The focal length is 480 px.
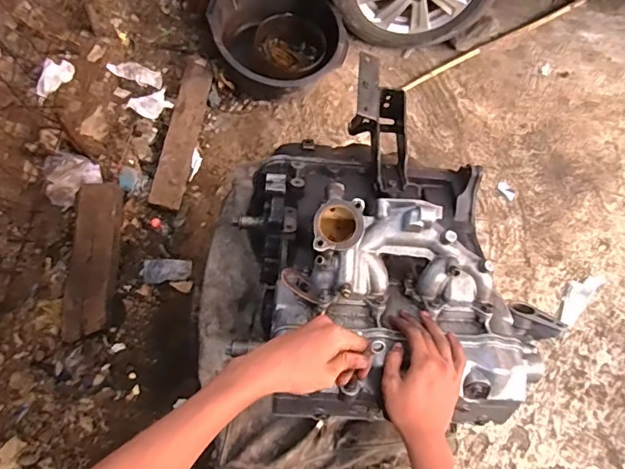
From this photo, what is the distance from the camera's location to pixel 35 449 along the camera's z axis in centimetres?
122.1

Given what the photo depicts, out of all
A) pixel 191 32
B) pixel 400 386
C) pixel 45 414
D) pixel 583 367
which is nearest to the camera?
pixel 400 386

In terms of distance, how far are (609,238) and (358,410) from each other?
1.318m

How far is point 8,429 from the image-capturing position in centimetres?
122.2

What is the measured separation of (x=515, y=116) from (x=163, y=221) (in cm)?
125.3

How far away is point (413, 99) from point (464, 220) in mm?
1053

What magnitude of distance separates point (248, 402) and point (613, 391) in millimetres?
1338

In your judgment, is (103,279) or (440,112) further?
(440,112)

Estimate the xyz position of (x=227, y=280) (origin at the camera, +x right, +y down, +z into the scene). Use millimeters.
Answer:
(-156, 84, 886)

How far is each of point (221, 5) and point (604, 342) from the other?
1.579 meters

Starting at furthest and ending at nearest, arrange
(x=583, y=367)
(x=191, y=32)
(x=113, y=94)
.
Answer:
1. (x=191, y=32)
2. (x=113, y=94)
3. (x=583, y=367)

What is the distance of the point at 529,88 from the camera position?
68.82 inches

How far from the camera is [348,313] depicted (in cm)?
61.9

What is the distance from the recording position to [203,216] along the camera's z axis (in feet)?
4.955

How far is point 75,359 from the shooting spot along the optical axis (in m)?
1.307

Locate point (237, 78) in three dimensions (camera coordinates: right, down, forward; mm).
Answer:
(-251, -523, 1623)

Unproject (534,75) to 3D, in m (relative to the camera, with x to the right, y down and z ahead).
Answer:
(0.807, -0.578, 1.762)

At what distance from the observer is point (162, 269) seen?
1442 mm

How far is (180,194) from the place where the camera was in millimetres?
1499

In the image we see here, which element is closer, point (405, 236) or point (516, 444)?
point (405, 236)

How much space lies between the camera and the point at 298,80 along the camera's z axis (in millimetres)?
1572

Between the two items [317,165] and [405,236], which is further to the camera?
[317,165]

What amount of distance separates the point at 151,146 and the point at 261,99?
0.401 meters
